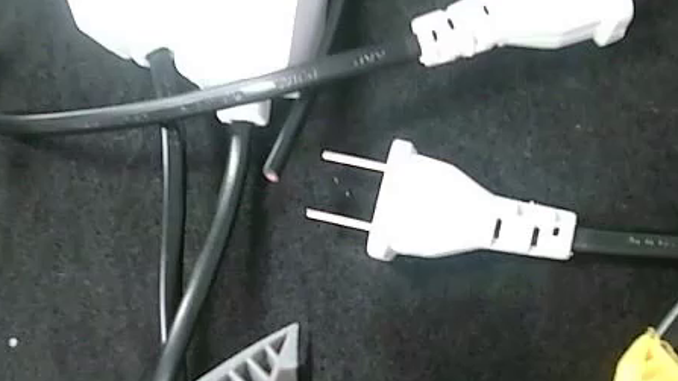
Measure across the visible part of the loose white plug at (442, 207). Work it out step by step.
Physical size ~ 1.9 cm
Edges: (442, 161), (442, 257)
Size in pixels = 257 - 161 = 96 px
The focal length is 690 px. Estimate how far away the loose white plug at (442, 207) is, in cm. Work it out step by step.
Distance from the camera = focal length * physical size / size in pixels = 690 * 1.9 / 96 = 13.7 cm
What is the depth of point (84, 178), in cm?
17.8
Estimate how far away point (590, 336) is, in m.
0.134
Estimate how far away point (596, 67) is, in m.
0.140
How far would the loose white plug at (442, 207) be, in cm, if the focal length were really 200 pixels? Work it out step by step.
Distance from the camera = focal length * physical size / size in pixels = 200 * 1.9 / 96 = 4.0 cm
